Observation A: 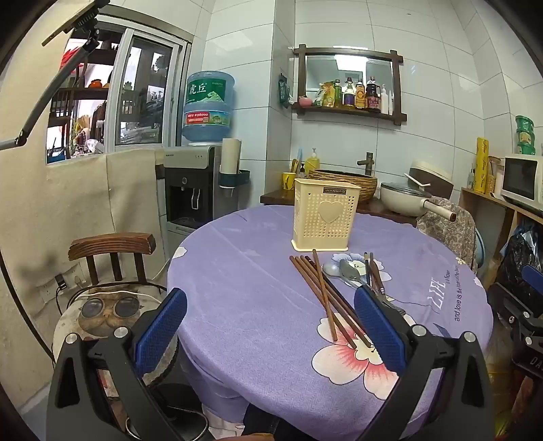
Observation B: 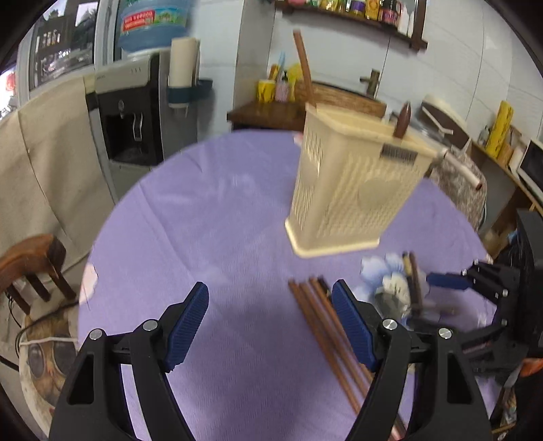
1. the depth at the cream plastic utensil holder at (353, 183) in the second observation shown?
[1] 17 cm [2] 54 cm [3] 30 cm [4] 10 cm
1
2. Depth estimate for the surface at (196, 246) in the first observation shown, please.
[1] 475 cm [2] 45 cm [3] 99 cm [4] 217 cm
2
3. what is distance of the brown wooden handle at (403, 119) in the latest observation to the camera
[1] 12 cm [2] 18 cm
2
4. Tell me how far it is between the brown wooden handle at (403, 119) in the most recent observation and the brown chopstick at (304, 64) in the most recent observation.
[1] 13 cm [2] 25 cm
1
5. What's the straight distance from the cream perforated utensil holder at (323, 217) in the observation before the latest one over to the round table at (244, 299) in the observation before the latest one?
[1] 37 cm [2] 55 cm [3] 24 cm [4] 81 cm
3
